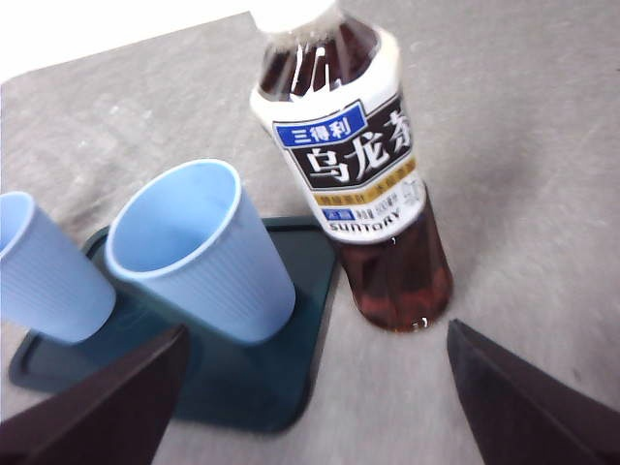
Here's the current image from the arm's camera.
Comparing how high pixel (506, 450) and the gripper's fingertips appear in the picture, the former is lower.
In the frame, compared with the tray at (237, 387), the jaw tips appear higher.
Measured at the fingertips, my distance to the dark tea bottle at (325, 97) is 3.2 inches.
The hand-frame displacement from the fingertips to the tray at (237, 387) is 2.1 inches to the left, 4.9 inches down and 4.9 inches forward.
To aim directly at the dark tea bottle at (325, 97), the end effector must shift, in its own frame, up.
